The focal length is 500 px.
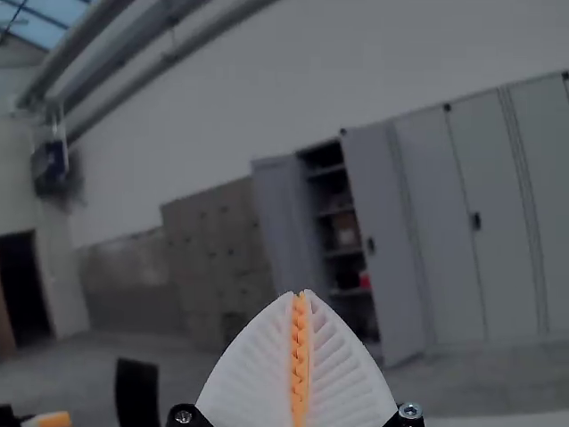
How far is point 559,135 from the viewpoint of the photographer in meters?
2.604

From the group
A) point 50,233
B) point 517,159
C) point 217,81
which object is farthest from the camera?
point 50,233

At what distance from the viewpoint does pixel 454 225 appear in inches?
125.90

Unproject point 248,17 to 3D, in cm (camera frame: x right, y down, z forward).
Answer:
(-32.0, -171.9, 399.6)

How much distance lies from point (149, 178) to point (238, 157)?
4.473 ft

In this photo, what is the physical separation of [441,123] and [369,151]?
1.790 feet

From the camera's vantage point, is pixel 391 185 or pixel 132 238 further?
pixel 132 238

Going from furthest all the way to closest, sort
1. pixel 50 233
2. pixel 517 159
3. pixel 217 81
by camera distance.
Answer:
pixel 50 233 > pixel 217 81 > pixel 517 159

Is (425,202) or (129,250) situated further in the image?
(129,250)

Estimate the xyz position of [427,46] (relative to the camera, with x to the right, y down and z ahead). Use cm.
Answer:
(96.6, -113.7, 304.6)

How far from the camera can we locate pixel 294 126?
12.614 ft

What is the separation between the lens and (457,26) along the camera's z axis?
2.880 m

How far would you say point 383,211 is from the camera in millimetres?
3376

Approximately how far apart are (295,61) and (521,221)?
2106 mm

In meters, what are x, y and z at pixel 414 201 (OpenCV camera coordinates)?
(0.904, -0.089, 3.357)

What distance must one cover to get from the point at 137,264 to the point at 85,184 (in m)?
1.462

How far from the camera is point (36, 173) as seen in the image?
5.962m

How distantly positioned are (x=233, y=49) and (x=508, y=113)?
8.037ft

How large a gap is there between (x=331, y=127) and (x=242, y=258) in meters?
1.349

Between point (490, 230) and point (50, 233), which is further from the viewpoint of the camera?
point (50, 233)

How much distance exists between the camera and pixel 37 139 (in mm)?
6006

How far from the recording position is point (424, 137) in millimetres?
3239

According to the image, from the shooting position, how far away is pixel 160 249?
5.142 meters
